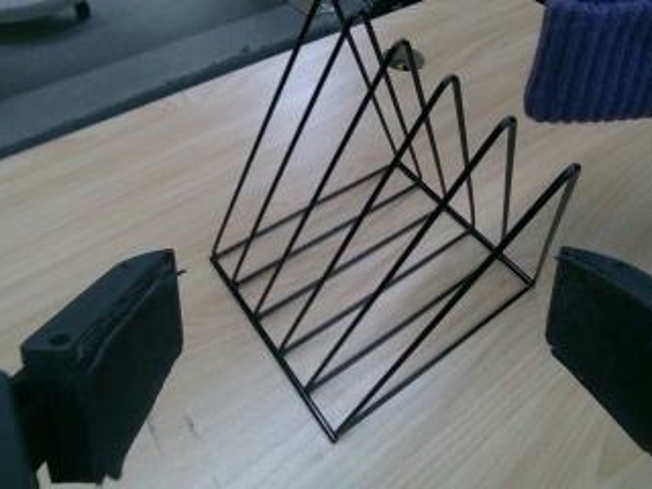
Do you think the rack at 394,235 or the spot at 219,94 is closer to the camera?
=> the rack at 394,235
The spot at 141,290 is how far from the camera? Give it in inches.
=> approximately 3.0 inches
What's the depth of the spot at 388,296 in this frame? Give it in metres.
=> approximately 0.327 metres
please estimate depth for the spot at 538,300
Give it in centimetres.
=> approximately 33.4 centimetres
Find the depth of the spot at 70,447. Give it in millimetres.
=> approximately 62 millimetres
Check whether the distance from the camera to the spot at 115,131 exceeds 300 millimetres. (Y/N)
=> Y
